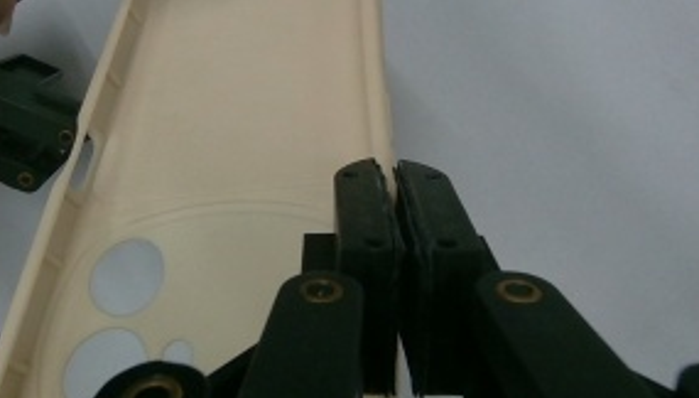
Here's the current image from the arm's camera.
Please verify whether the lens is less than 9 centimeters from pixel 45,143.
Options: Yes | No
No

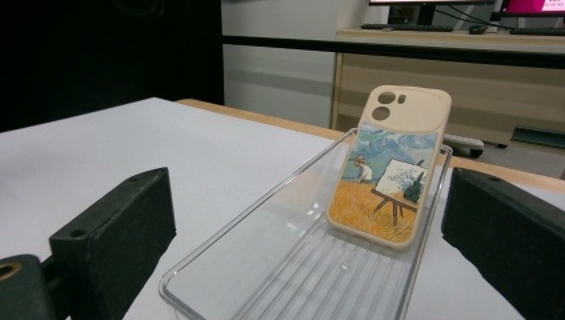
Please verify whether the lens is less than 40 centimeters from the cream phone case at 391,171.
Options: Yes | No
Yes

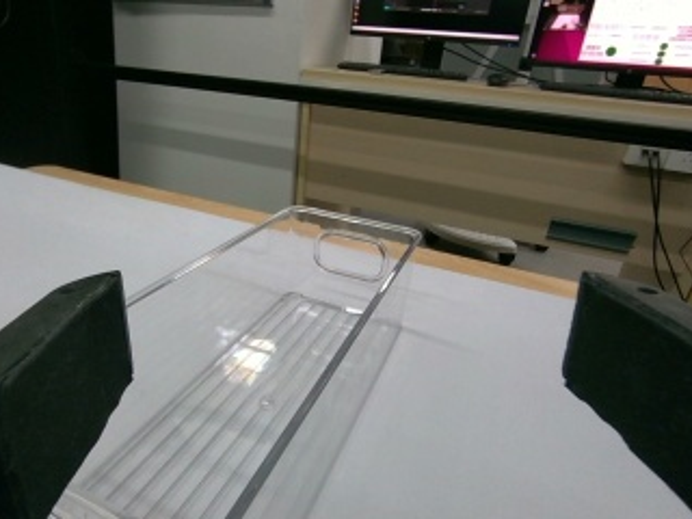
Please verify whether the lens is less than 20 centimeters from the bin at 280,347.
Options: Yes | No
No

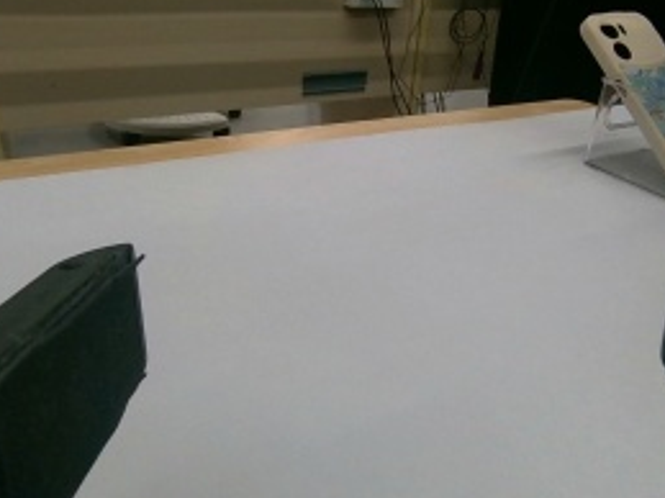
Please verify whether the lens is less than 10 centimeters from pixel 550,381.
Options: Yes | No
No

